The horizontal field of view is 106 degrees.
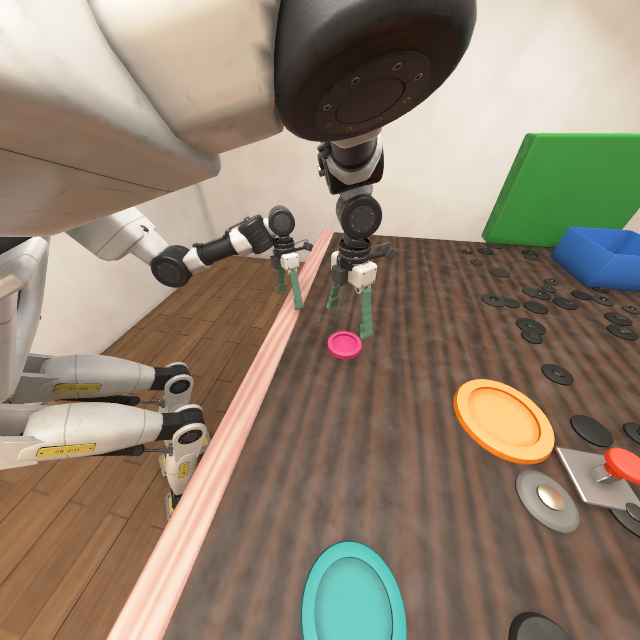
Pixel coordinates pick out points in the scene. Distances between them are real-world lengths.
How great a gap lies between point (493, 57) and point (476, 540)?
2.401m

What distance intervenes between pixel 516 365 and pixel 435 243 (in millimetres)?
759

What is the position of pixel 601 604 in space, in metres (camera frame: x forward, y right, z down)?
(0.311, 0.367, 0.370)

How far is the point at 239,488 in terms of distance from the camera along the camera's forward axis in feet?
1.346

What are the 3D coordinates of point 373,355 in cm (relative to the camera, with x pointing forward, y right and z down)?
(63.4, 14.2, 9.4)

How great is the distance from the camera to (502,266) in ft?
3.272

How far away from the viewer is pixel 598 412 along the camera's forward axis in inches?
20.07

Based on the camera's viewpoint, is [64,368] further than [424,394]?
Yes

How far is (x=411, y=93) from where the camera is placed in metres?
0.135

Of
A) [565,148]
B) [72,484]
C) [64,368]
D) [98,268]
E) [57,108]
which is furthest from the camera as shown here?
[98,268]

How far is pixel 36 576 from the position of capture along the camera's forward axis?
0.851 metres

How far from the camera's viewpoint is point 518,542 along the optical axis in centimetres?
35.6

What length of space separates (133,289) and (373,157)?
212.6 cm

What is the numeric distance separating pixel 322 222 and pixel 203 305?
4.425 feet

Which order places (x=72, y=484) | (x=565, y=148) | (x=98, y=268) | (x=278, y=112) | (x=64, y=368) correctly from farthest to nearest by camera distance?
(x=98, y=268)
(x=72, y=484)
(x=565, y=148)
(x=64, y=368)
(x=278, y=112)

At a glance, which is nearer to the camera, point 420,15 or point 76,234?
point 420,15

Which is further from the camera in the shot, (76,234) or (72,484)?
(72,484)

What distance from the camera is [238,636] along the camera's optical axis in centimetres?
29.4

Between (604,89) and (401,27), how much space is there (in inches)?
100.90

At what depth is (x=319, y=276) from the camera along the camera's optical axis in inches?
37.22

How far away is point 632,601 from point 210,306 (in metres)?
2.249

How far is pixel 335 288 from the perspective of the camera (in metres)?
0.584

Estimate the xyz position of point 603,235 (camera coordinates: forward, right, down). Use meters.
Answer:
(0.975, 1.157, -0.345)
